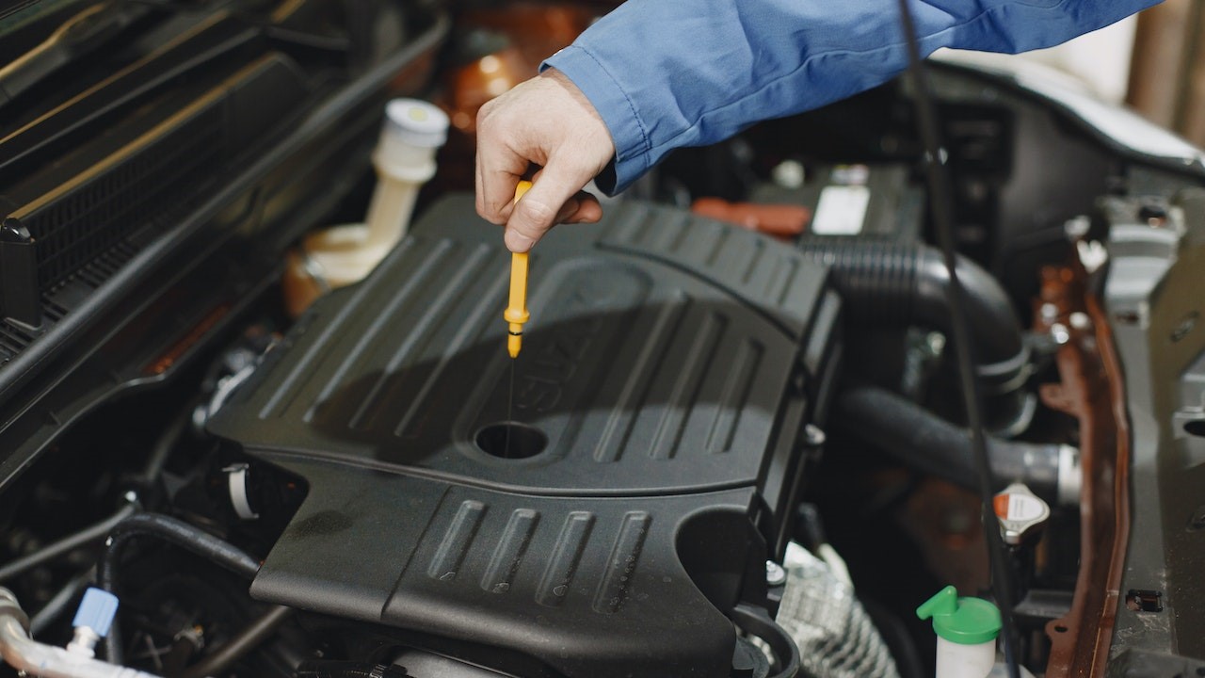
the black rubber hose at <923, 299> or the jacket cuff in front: jacket cuff
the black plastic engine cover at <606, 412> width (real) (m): 0.5
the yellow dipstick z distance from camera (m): 1.3
